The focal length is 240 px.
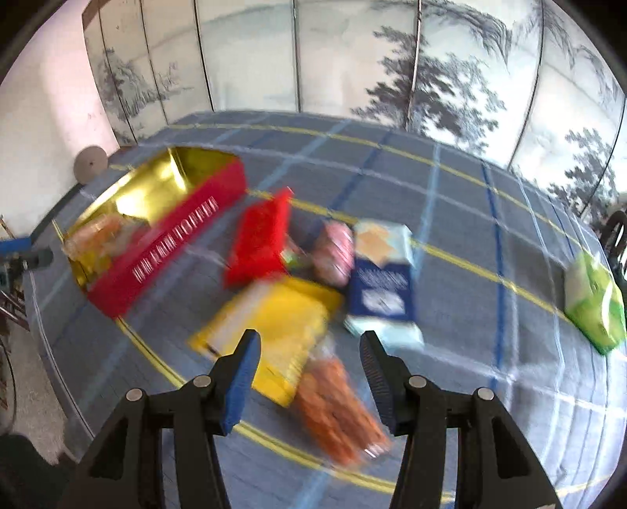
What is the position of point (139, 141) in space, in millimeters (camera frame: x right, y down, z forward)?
(-1394, -1066, 1401)

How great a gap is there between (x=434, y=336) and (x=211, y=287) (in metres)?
0.198

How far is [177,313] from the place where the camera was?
19.1cm

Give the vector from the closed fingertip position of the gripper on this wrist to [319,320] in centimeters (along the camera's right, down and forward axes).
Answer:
(0.6, 0.0, 4.5)

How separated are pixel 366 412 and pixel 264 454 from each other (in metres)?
0.074

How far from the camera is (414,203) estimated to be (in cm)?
27.5

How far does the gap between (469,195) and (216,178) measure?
34.8 centimetres

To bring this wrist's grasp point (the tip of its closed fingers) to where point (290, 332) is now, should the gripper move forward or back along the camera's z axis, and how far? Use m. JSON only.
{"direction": "forward", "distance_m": 0.032}

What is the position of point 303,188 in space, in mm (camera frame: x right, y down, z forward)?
(-6, -104, 293)

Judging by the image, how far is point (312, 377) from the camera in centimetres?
14.3

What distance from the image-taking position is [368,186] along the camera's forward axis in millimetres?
295

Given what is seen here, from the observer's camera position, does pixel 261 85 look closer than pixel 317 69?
No

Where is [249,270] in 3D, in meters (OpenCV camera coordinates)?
(-0.049, 0.000, 0.195)

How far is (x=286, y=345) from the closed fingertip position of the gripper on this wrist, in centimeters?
3.2

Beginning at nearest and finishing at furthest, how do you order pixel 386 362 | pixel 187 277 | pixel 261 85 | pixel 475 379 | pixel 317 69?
1. pixel 386 362
2. pixel 475 379
3. pixel 187 277
4. pixel 317 69
5. pixel 261 85

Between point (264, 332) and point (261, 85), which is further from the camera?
point (261, 85)

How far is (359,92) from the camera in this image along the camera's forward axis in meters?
0.754

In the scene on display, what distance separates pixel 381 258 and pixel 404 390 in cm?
14.5

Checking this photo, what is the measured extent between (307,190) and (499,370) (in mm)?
290

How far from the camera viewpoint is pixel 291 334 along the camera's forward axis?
0.160 m

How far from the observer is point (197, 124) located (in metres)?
0.517

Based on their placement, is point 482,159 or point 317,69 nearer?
point 482,159

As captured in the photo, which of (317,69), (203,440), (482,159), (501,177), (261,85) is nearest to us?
(203,440)

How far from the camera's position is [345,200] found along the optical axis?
276 millimetres

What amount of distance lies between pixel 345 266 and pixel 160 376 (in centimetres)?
17.6

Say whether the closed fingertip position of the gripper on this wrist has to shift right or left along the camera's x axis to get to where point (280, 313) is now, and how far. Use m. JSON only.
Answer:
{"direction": "left", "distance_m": 0.021}

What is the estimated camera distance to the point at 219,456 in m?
0.121
